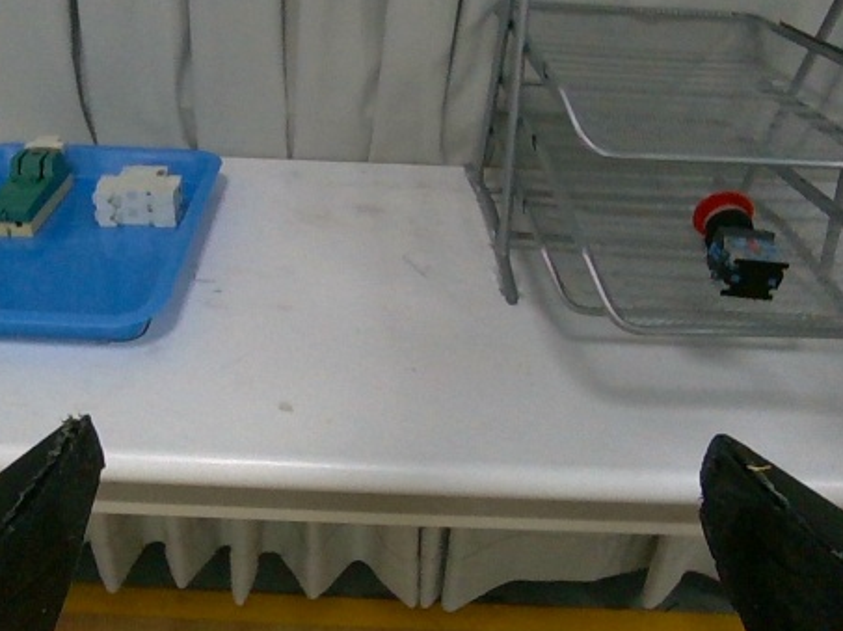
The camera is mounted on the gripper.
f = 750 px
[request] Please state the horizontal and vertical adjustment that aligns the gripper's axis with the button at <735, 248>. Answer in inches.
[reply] The gripper should go 9.8 inches to the right and 5.8 inches down.
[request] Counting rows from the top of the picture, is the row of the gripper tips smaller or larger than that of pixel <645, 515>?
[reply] The row number is smaller for the gripper tips.
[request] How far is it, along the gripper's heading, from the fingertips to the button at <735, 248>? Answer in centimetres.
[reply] Something like 32.4 centimetres.
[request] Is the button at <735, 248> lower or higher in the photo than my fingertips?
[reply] The button at <735, 248> is higher in the photo.
